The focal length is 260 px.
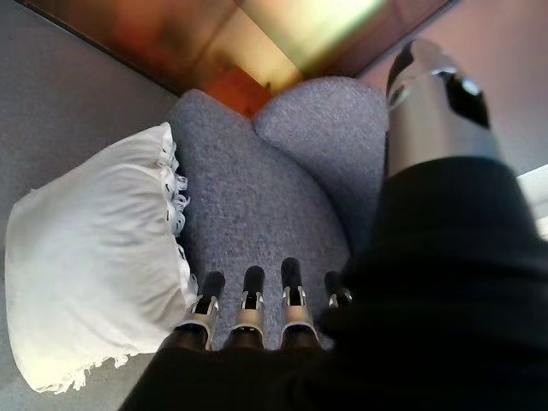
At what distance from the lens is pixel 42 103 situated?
74.5 cm

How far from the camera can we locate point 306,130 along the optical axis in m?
0.736

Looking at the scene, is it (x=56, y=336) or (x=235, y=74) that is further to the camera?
(x=235, y=74)

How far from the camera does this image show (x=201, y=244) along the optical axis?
0.461m

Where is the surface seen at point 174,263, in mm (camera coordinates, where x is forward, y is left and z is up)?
(411, 154, -87)

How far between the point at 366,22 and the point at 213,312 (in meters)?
1.299

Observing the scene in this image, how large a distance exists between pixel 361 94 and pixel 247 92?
0.670 meters

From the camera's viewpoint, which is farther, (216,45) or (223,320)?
(216,45)

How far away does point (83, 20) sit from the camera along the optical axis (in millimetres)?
883

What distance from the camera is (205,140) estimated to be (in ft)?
1.783

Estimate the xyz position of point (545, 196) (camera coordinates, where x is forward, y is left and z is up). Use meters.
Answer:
(0.926, -0.973, 0.039)

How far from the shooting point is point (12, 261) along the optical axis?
472mm

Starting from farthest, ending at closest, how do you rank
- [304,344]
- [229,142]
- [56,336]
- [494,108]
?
1. [494,108]
2. [229,142]
3. [56,336]
4. [304,344]

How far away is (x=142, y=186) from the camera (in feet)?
1.452

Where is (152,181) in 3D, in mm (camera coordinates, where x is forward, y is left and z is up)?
(457, 208, 47)

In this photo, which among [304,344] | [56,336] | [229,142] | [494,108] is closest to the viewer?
[304,344]

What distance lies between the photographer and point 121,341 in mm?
371

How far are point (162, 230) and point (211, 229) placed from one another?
3.22 inches

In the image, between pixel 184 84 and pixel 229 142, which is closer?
pixel 229 142

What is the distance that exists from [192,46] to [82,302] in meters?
0.997

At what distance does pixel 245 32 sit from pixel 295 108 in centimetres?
55.5

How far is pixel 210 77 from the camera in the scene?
1140 millimetres

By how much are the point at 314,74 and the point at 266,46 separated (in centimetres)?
26.3
